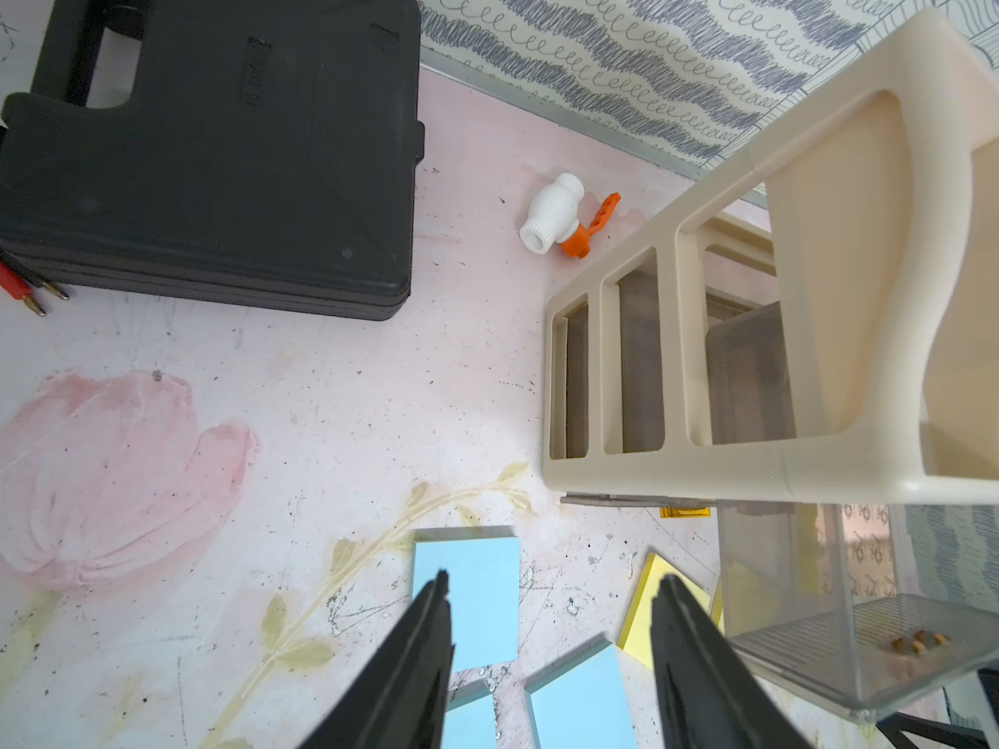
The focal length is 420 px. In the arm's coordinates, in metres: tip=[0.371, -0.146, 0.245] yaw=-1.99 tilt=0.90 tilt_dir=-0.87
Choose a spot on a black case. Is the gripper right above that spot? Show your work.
Black case: at (234, 188)
Where the gripper would land: (391, 542)
Gap right in the image ~ -0.113 m
Gap up in the image ~ 0.174 m
Image right, in the arm's axes = (cos(yaw), sin(yaw)) = (cos(-1.99), sin(-1.99)) = (-0.407, -0.913)
Image up, in the arm's axes = (-sin(yaw), cos(yaw)) = (0.913, -0.407)
Move = gap right * image right + gap up * image up = -0.113 * (-0.407, -0.913) + 0.174 * (0.913, -0.407) = (0.205, 0.032) m
Target = tip + move = (0.371, -0.146) + (0.205, 0.032) = (0.576, -0.114) m
Distance to move = sqrt(0.205**2 + 0.032**2) = 0.207 m
Lined up (within 0.02 m)? 0.207 >= 0.02, so no
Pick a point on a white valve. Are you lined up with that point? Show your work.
White valve: at (551, 225)
Where the gripper would land: (391, 542)
Gap right in the image ~ 0.100 m
Gap up in the image ~ 0.245 m
Image right, in the arm's axes = (cos(yaw), sin(yaw)) = (cos(-1.99), sin(-1.99)) = (-0.407, -0.913)
Image up, in the arm's axes = (-sin(yaw), cos(yaw)) = (0.913, -0.407)
Move = gap right * image right + gap up * image up = 0.100 * (-0.407, -0.913) + 0.245 * (0.913, -0.407) = (0.183, -0.191) m
Target = tip + move = (0.371, -0.146) + (0.183, -0.191) = (0.554, -0.337) m
Distance to move = sqrt(0.183**2 + (-0.191)**2) = 0.265 m
Lined up (within 0.02 m)? 0.265 >= 0.02, so no
